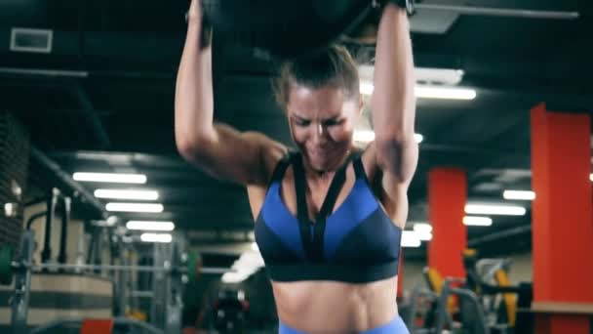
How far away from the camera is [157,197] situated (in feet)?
45.1

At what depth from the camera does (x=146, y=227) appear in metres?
17.3

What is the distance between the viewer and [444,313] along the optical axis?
6020 mm

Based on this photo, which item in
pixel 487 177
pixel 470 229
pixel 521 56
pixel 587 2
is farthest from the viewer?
pixel 470 229

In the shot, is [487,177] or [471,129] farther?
[487,177]

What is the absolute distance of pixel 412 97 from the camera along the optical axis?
1095mm

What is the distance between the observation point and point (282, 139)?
379 inches

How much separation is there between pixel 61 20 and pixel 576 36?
4.38 meters

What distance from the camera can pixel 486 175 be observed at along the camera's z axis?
11.4 meters

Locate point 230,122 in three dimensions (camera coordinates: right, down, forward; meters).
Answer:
(-0.79, -0.54, 8.77)

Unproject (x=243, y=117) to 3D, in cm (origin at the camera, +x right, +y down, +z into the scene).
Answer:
(-64, -59, 872)

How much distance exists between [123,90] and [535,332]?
15.6ft

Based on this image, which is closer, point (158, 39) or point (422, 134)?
point (158, 39)

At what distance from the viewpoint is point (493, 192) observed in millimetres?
13000

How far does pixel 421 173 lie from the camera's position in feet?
37.7

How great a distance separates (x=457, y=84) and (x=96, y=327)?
12.8 ft

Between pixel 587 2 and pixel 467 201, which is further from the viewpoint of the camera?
pixel 467 201

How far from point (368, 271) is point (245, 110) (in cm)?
722

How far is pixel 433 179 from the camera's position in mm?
10383

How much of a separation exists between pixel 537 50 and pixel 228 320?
7110 millimetres

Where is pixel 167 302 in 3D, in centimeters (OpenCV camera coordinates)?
(-89, 93, 498)

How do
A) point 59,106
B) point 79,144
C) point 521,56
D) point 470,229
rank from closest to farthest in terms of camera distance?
point 521,56 < point 59,106 < point 79,144 < point 470,229

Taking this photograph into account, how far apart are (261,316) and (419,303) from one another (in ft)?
32.7
